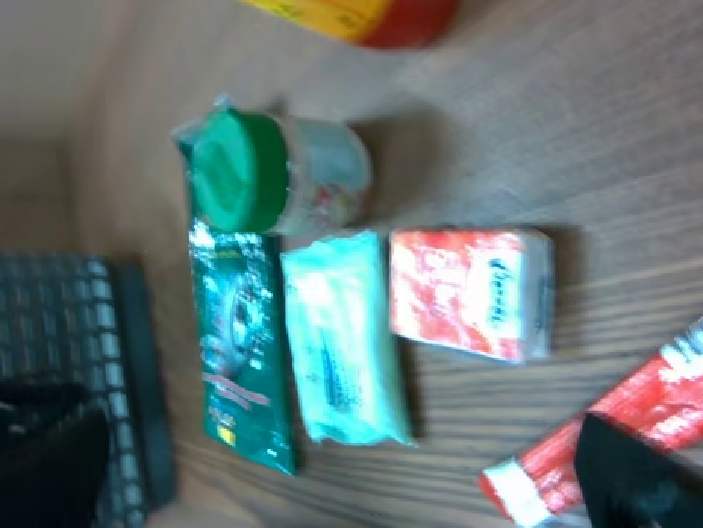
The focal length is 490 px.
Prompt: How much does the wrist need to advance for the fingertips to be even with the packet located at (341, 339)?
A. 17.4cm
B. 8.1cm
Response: A. 17.4cm

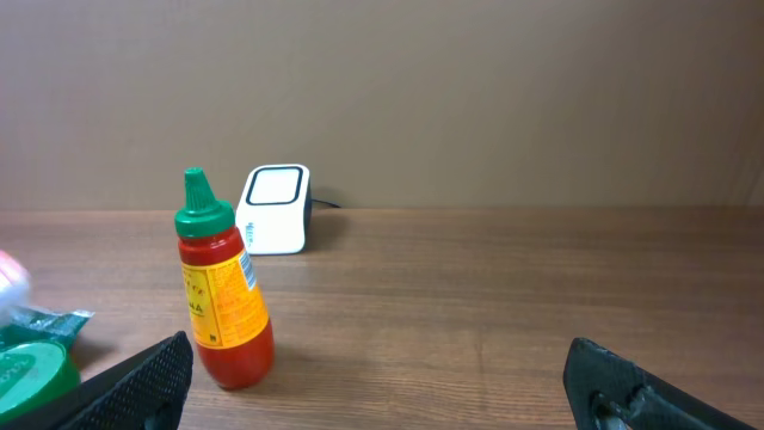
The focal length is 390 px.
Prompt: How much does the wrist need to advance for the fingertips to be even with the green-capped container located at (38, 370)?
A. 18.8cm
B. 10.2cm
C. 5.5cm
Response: B. 10.2cm

